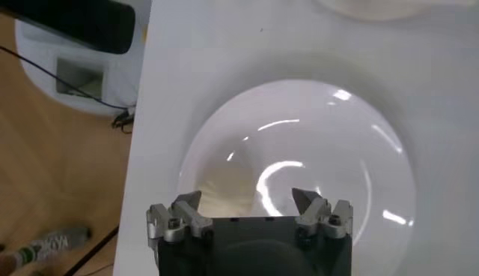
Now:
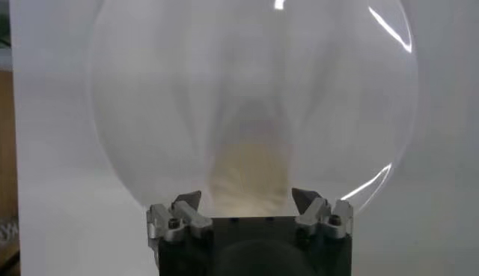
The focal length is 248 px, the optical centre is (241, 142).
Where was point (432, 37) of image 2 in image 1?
[432, 166]
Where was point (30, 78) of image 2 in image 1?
[138, 171]
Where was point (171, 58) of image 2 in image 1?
[233, 168]
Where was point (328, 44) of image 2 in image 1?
[348, 167]
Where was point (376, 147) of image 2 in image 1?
[381, 248]
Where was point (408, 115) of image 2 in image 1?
[407, 228]
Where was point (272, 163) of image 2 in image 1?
hidden
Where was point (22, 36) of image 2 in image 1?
[138, 144]
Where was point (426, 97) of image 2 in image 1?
[426, 211]
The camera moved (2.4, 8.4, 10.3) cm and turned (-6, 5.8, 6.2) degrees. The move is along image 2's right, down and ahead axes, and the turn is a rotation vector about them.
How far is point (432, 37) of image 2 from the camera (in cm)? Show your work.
In image 1: (432, 166)
Lens distortion: small
Without the rotation = (432, 166) rotated by (6, -5.8, -6.2) degrees = (395, 121)
Parallax in y = 121 - 37 = 84 px
Pixels from centre = 121 - 142 = -21 px
Depth = (focal length · move down - pixels from centre · move ahead) / parallax = (248 · 8.4 - (-21) · 10.3) / 84 = (2083.2 - (-216.3)) / 84 = 2299.5 / 84 = 27.4 cm
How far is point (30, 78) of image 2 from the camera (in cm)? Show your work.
In image 1: (138, 171)
Lens distortion: small
Without the rotation = (138, 171) rotated by (6, -5.8, -6.2) degrees = (111, 158)
Parallax in x = 111 - 30 = 81 px
Pixels from centre = 111 - 241 = -130 px
Depth = (focal length · move right - pixels from centre · move ahead) / parallax = (248 · 2.4 - (-130) · 10.3) / 81 = (595.2 - (-1339)) / 81 = 1934.2 / 81 = 23.9 cm
